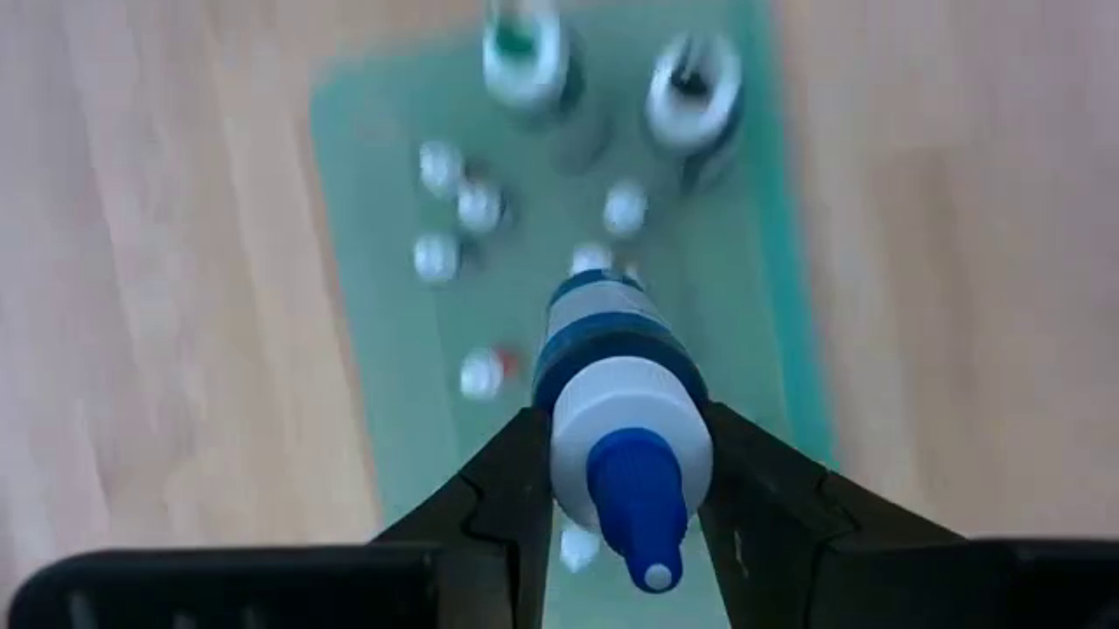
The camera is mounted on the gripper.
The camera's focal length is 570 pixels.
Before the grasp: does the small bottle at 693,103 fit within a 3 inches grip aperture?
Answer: yes
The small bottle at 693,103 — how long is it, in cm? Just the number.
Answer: 7.7
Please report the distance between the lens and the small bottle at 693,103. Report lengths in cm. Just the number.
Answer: 27.8
